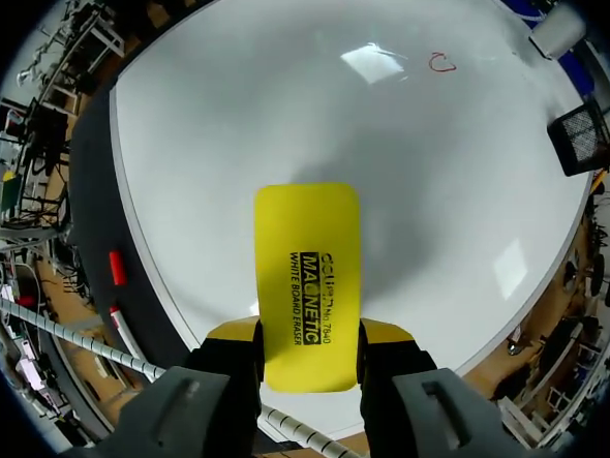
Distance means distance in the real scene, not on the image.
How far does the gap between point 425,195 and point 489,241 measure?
0.07 meters

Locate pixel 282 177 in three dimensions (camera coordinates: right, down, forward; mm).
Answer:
(-16, -38, 156)

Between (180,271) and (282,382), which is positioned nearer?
(282,382)

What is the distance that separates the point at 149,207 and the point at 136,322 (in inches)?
5.39

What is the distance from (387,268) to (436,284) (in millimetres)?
45

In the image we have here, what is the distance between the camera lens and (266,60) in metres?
0.16

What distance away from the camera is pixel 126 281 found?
18.1 centimetres

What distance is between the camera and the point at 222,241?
160 millimetres

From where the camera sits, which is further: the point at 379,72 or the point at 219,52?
the point at 219,52

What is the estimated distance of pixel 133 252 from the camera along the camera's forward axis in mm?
177

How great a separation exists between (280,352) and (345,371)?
3.2cm

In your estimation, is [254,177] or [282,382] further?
[254,177]

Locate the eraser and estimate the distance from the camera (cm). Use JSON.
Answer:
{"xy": [308, 273], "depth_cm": 8.8}

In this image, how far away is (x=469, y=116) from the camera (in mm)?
137

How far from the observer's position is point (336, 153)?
0.496 feet

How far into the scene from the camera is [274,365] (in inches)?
3.41

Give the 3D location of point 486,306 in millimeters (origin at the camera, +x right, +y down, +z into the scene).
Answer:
(159, 69, 133)

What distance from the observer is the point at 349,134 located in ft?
0.49
